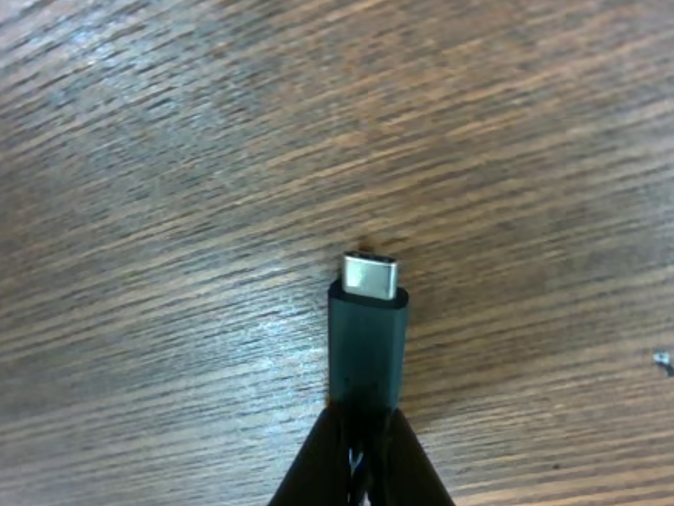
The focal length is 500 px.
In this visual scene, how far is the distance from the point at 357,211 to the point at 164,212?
0.031m

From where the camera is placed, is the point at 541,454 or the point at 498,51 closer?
the point at 498,51

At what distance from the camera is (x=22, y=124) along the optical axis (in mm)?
76

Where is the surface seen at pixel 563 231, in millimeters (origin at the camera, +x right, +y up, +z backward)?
(34, 3, -74)

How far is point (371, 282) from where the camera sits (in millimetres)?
80

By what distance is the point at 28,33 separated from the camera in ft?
0.227

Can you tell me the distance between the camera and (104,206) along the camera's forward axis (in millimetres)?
82

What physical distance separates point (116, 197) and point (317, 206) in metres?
0.032

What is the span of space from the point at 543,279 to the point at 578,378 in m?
0.023

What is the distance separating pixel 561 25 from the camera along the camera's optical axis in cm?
6.0

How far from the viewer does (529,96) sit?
0.064m

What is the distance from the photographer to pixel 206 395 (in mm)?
101

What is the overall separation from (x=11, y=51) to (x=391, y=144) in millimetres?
54

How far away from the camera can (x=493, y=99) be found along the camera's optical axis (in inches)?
2.57

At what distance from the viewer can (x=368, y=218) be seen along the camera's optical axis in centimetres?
7.7

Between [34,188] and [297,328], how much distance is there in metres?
0.048

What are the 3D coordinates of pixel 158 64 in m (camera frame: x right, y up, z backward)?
(-0.024, 0.026, -0.069)

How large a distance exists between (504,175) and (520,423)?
5.1cm

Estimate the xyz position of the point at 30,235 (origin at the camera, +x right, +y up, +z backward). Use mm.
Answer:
(-51, 3, -87)

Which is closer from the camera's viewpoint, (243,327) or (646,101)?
(646,101)
